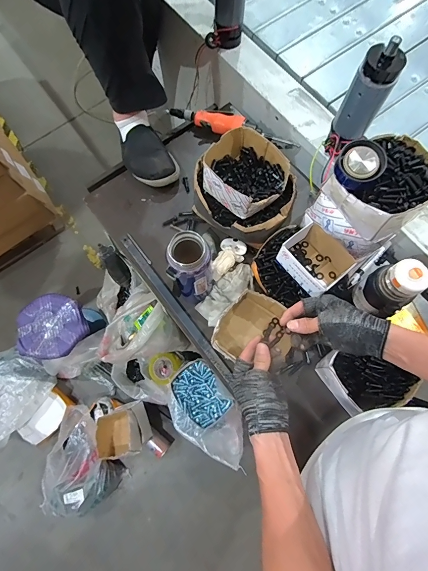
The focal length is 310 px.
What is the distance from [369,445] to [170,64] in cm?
127.1

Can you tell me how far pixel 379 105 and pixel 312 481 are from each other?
67.0cm

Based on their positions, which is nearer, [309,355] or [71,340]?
[309,355]

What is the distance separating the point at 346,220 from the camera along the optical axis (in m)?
0.561

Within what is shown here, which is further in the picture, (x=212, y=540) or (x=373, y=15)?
(x=212, y=540)

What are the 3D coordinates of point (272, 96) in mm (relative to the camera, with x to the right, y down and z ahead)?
(146, -472, 781)

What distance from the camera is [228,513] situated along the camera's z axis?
113.5 cm

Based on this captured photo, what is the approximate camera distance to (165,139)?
86.5 centimetres

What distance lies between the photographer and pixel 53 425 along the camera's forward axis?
1.242 meters

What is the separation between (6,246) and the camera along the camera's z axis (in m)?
1.325

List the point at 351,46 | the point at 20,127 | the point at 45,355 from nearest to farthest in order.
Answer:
1. the point at 351,46
2. the point at 45,355
3. the point at 20,127

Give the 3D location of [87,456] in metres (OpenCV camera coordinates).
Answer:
(-0.413, 0.558, 1.017)

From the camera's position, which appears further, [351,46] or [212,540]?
[212,540]

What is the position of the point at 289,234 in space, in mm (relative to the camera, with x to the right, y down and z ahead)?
(160, -108, 665)

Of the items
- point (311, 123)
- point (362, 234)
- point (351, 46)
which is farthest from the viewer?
point (351, 46)

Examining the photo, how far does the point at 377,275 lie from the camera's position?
0.550 m

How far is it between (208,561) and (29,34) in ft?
8.863

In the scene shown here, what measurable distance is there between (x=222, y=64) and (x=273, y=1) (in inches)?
9.74

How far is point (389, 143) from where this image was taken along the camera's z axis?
51.5 cm

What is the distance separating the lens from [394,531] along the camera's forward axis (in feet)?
0.881

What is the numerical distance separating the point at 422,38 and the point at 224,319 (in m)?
0.929

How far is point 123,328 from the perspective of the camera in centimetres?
94.2

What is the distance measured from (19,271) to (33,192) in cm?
41.0
